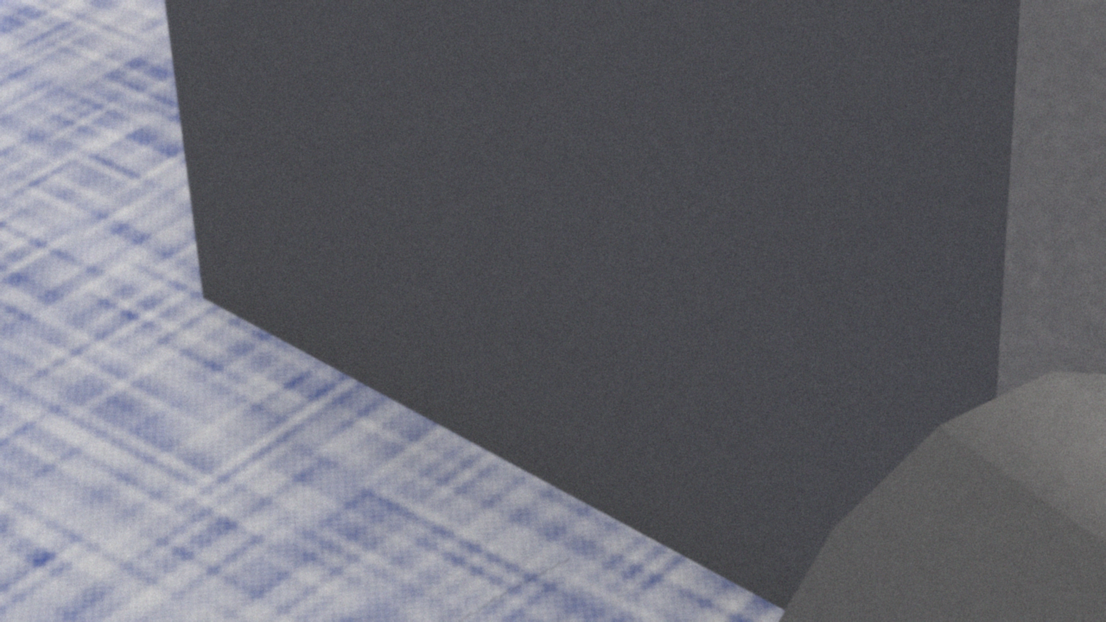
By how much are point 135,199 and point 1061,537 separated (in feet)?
1.700

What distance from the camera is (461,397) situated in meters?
0.728

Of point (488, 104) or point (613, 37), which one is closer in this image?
point (613, 37)

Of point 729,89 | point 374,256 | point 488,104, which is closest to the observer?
point 729,89

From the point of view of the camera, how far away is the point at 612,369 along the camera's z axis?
680 mm

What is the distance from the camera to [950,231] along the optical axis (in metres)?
0.582

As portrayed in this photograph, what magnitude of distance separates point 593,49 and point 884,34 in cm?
8.5

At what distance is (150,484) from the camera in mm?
725

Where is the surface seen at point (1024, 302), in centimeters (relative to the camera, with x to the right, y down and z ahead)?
(9.6, -0.2, 58.8)

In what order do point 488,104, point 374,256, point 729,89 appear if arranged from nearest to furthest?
1. point 729,89
2. point 488,104
3. point 374,256

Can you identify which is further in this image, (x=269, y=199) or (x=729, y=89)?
(x=269, y=199)

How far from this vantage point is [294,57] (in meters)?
0.713

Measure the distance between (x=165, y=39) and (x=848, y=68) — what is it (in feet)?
1.255

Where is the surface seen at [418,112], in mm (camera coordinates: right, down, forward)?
(-32, -47, 687)

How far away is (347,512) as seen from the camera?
713 mm

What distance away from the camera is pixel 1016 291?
58.4cm

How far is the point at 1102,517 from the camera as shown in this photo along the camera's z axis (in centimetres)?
35.8

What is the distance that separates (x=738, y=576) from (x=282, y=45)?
0.173 m

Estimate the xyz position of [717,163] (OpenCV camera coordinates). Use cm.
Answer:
(3.6, -3.2, 62.2)

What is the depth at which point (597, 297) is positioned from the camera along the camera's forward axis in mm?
672

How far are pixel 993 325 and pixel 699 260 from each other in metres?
0.080

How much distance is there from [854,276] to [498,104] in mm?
103
